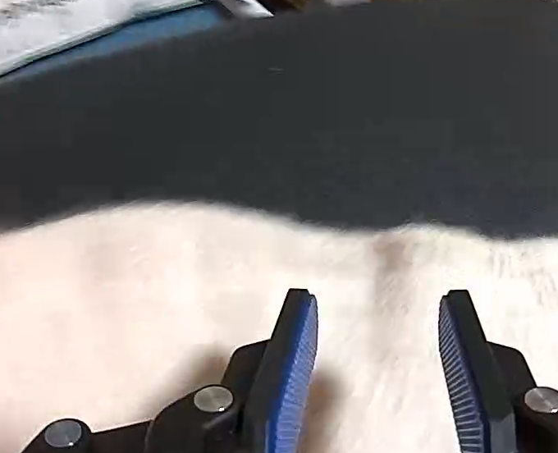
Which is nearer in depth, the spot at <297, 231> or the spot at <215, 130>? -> the spot at <297, 231>
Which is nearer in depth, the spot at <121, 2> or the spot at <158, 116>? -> the spot at <158, 116>
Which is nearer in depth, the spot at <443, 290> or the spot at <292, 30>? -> the spot at <443, 290>
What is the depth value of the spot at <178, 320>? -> 0.164 m
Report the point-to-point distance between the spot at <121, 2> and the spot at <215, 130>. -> 0.410 m
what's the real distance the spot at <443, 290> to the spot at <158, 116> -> 0.151 m
